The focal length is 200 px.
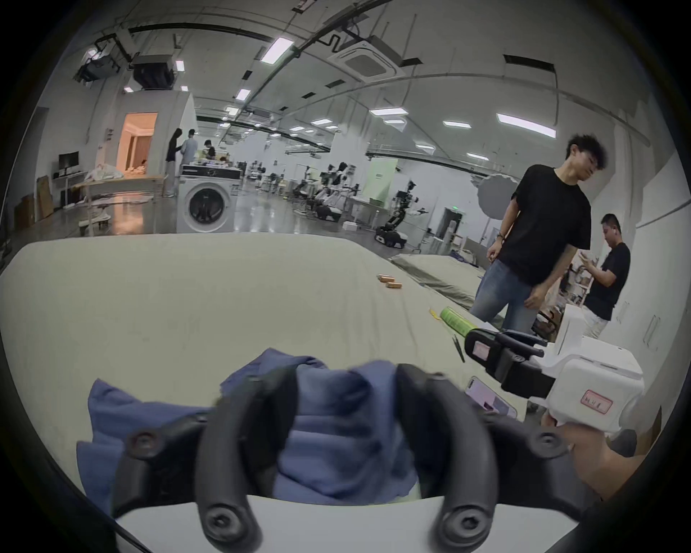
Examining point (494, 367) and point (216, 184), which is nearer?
point (494, 367)

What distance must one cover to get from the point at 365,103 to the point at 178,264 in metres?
8.24

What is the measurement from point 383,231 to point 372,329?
4.01 m

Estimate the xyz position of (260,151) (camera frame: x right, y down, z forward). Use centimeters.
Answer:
(-323.6, -476.3, 636.7)

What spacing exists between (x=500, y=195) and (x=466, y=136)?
5.92 metres

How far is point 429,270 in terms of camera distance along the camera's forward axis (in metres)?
1.66

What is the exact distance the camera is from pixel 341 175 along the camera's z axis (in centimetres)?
464.0

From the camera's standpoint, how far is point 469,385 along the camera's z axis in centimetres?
35.8

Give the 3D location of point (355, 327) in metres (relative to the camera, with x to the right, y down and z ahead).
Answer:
(0.021, 0.120, 0.478)

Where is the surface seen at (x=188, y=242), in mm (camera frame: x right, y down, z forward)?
(-589, -129, 611)

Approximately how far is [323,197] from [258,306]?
5.24m

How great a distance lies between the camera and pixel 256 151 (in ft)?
20.68

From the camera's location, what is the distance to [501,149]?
5.32 m

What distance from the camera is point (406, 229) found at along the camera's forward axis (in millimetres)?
5054

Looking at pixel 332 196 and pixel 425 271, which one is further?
pixel 332 196

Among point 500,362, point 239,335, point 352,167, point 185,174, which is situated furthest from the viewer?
point 352,167

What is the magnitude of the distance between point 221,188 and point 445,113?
26.718 feet

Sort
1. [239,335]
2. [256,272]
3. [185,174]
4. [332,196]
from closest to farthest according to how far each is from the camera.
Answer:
[239,335], [256,272], [185,174], [332,196]

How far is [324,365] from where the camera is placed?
334 mm

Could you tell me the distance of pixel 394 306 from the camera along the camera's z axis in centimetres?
62.8

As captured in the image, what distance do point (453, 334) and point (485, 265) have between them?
295.0 cm

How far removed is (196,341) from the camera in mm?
289

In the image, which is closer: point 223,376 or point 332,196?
point 223,376
